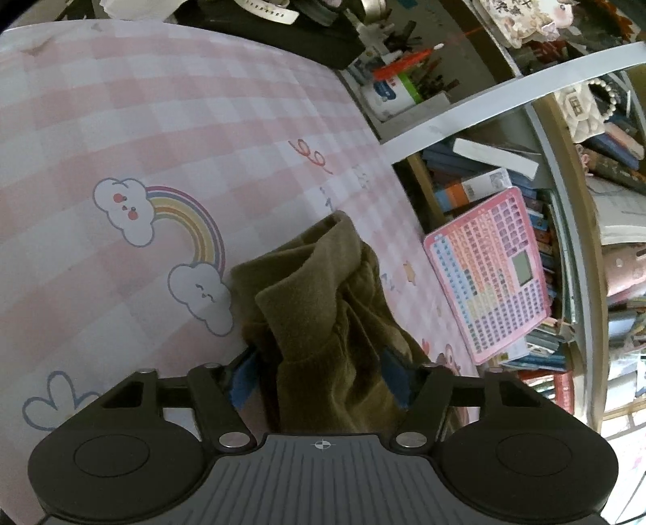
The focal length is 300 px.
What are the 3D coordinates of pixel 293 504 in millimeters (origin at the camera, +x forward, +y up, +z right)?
(41, -39, -5)

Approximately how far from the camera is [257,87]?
0.802 feet

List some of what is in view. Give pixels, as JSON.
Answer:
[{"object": "olive garment", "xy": [323, 319]}]

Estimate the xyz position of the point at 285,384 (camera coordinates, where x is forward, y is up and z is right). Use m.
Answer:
(0.122, -0.044, -0.016)

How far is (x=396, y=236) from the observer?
394 millimetres

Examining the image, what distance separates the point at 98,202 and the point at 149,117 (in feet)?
0.232

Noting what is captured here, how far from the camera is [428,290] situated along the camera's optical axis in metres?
0.439

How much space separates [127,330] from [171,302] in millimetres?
28

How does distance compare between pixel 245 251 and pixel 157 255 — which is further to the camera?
pixel 245 251

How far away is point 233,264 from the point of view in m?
0.171

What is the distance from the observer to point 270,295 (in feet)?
0.387

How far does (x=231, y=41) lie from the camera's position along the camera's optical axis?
0.762 ft

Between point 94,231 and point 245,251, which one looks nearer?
point 94,231

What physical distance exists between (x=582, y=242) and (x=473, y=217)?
298 mm

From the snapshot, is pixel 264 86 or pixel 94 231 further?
pixel 264 86

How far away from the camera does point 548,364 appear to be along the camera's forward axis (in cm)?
58.5

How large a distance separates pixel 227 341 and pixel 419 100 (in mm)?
542

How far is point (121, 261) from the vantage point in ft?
0.383
